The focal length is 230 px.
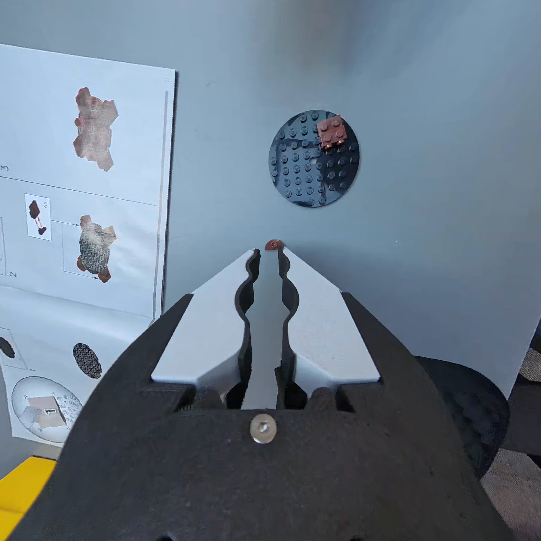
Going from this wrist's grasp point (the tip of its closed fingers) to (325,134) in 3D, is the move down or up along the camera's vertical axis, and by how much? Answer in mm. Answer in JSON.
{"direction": "up", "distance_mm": 77}

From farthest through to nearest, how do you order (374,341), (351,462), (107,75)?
(107,75)
(374,341)
(351,462)

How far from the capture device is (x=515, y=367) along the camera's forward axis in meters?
0.183

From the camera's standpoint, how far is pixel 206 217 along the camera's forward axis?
0.602 feet

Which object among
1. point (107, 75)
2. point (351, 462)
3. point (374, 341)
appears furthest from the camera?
point (107, 75)

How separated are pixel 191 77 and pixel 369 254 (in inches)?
7.20

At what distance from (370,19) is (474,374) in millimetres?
265

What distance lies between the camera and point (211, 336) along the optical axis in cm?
7.7

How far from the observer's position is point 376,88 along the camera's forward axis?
5.95 inches

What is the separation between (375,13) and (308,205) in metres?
0.122

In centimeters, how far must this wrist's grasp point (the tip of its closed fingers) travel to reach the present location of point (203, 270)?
7.2

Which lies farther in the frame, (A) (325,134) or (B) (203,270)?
(B) (203,270)

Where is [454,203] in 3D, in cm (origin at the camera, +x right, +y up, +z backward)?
(13.1, 4.8, -16.2)

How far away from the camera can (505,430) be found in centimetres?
17.7

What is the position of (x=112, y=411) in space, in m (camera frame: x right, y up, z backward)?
(-0.040, -0.035, -0.057)

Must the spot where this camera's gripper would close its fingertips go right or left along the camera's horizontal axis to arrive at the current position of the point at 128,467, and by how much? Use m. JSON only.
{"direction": "left", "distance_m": 0.027}

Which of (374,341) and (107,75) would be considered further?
(107,75)

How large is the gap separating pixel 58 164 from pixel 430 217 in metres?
0.295

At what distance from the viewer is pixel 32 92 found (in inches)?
6.89

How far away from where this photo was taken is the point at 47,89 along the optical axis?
0.569ft

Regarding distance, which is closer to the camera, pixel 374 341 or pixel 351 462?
pixel 351 462

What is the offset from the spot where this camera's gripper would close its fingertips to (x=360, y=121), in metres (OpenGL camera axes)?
(0.063, 0.088, -0.004)

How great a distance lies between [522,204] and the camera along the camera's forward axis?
0.514ft

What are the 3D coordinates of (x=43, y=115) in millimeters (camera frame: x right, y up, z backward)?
(-178, 122, -178)

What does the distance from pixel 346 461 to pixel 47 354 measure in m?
0.296

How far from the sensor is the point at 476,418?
17.7 cm

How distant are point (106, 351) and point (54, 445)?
0.565ft
